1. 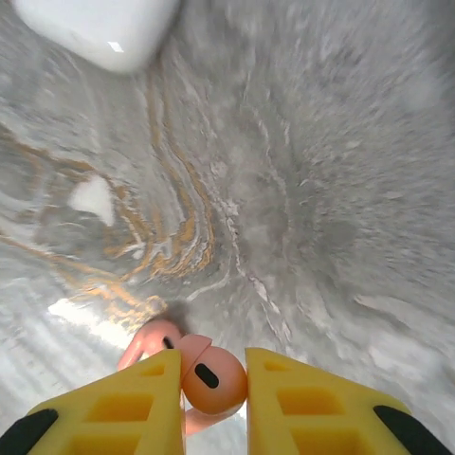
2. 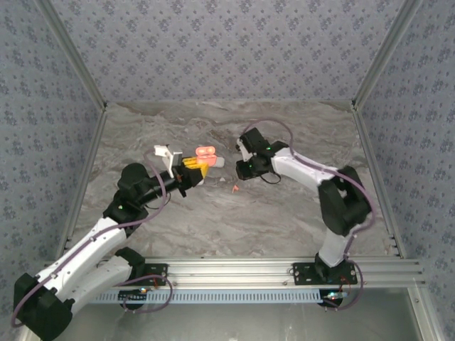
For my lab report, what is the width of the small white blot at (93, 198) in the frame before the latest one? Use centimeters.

1.9 centimeters.

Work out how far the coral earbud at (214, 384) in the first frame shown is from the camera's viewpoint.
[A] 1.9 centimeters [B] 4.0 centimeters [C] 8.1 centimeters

C

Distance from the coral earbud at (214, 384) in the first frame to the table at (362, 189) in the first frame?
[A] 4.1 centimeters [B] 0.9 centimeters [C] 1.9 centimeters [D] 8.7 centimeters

D

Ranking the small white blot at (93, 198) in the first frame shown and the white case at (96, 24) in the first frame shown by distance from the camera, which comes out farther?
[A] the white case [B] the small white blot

B

